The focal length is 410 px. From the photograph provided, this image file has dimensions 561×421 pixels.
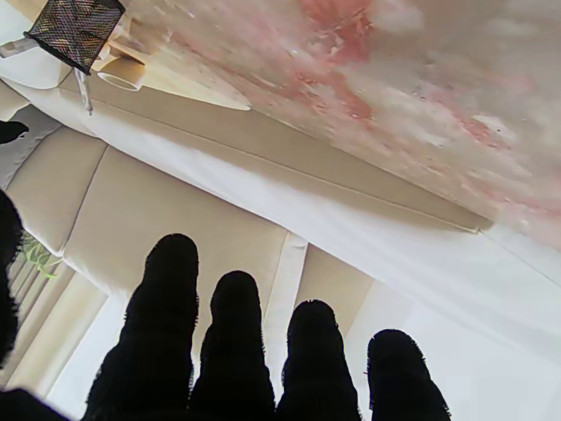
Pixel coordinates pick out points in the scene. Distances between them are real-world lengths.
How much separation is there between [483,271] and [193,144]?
1.388 feet

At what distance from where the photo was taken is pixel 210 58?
484 millimetres

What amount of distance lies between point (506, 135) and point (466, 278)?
266 mm

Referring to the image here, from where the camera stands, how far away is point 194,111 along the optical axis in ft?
2.168

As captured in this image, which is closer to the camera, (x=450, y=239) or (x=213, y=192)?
(x=450, y=239)

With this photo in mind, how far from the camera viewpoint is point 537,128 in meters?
0.263

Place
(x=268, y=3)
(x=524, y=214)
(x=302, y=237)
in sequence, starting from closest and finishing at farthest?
(x=268, y=3) → (x=524, y=214) → (x=302, y=237)

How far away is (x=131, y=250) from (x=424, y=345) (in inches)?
16.77

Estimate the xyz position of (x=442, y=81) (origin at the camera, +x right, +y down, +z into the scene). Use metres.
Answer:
(0.096, -0.078, 0.264)

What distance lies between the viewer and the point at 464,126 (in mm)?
311

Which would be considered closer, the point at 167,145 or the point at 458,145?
the point at 458,145

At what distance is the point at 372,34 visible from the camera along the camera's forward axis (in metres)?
0.250

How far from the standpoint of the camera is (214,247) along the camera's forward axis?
1.959 feet

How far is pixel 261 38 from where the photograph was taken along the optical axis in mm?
344

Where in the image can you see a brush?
[84,90]

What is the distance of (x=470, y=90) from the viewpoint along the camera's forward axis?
25.8cm

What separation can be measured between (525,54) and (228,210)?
453 mm

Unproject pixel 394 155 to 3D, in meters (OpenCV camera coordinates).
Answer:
(0.121, -0.061, 0.473)
